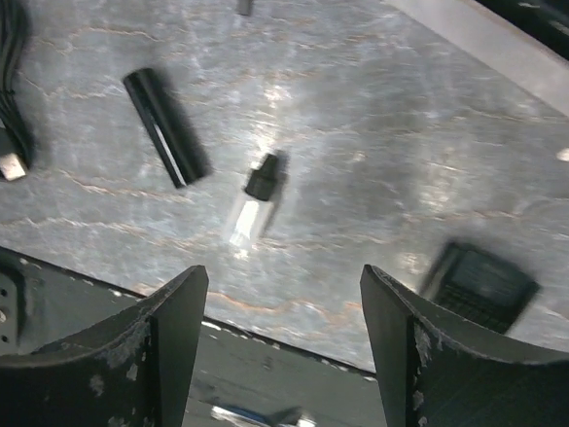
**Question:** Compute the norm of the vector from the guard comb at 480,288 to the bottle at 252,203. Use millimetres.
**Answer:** ~127 mm

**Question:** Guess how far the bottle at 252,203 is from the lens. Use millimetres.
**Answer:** ~203 mm

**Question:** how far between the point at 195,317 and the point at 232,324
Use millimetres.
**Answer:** ~118 mm

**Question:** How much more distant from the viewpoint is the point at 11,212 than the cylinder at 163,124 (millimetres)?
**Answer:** ~58 mm

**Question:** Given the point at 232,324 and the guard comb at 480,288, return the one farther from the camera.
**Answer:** the point at 232,324

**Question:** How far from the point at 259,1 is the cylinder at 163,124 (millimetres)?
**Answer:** ~80 mm

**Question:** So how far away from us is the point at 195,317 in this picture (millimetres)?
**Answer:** ~132 mm

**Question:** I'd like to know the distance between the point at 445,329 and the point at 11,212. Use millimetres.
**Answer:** ~290 mm

